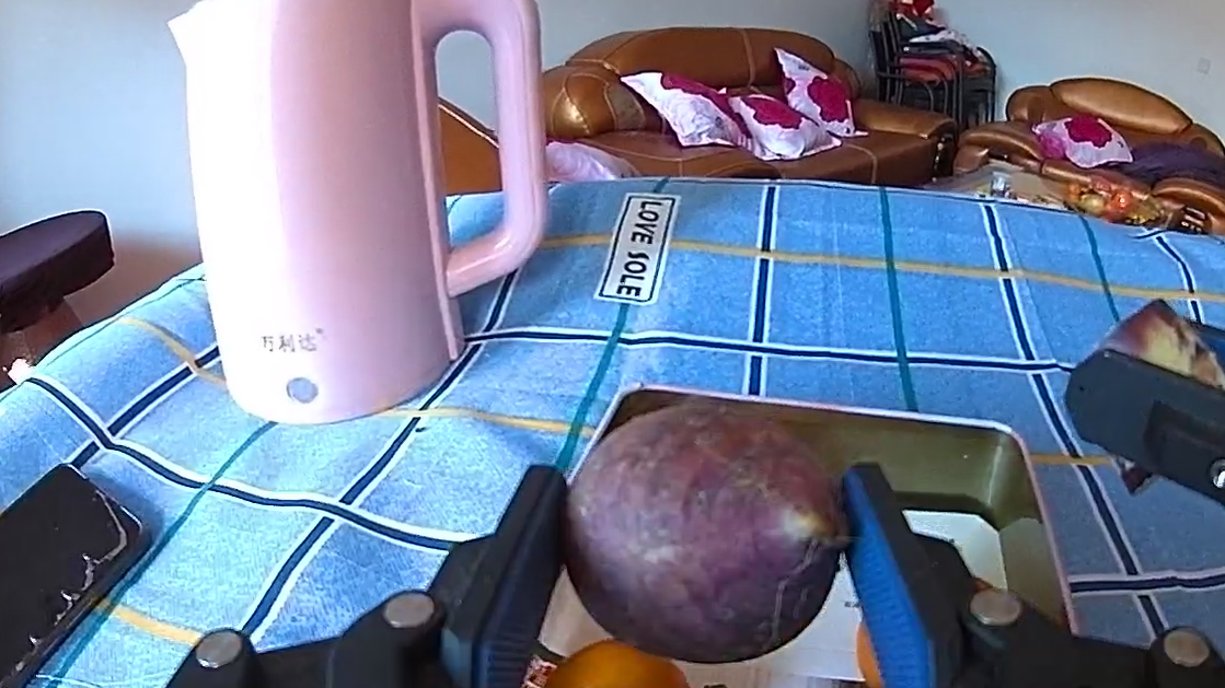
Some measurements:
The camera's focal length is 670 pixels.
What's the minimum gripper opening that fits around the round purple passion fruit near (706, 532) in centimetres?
4.4cm

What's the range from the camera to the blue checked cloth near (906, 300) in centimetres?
37.8cm

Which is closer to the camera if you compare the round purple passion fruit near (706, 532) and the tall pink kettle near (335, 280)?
the round purple passion fruit

